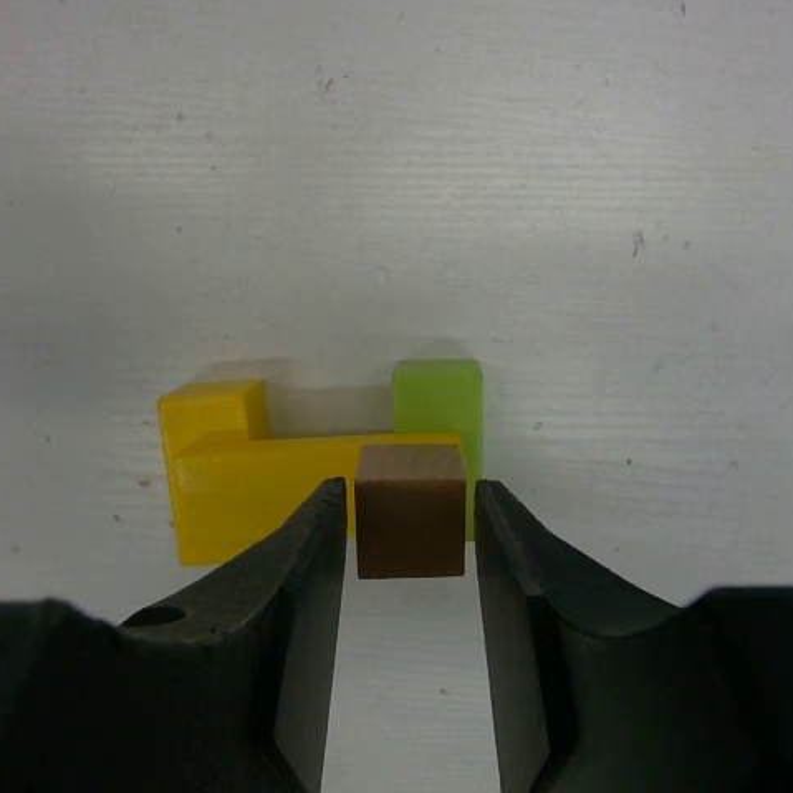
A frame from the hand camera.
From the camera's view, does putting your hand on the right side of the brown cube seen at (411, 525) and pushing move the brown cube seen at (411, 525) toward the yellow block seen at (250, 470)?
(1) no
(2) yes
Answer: 2
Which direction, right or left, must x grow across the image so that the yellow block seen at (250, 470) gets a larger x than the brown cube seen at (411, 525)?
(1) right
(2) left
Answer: 2
